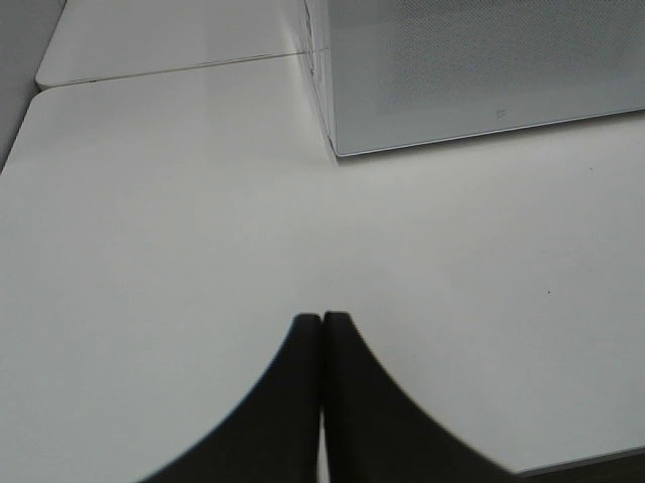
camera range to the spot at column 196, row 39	0.733m
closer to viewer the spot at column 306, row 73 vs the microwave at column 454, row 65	The microwave at column 454, row 65
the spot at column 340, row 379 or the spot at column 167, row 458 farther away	The spot at column 167, row 458
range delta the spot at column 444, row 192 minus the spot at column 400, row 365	0.114m
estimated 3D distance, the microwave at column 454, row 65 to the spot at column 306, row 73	0.250m
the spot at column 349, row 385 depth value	0.084m
